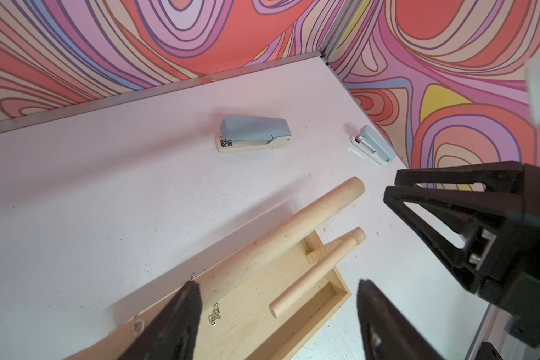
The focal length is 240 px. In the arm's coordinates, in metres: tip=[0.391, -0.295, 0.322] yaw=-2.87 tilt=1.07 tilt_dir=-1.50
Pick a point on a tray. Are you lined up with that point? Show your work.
Tray: pixel (249, 329)
Where the gripper would land if lowered vertically: (202, 313)
Offset right in the image ≈ 0.070 m
Offset up in the image ≈ -0.017 m
Image right, in the arm's axes = (cos(yaw), sin(yaw)) = (cos(-2.87), sin(-2.87)) = (-0.963, -0.268)
Image up, in the arm's axes = (-sin(yaw), cos(yaw)) = (0.268, -0.963)
Move = offset right * image right + offset up * image up = 0.070 * (-0.963, -0.268) + (-0.017) * (0.268, -0.963) = (-0.072, -0.002) m
Goal = tip + move = (0.391, -0.295) + (-0.072, -0.002) = (0.319, -0.297) m
Distance to move = sqrt((-0.072)^2 + (-0.002)^2) = 0.072 m
Lined up (within 0.02 m)? 0.072 >= 0.02, so no
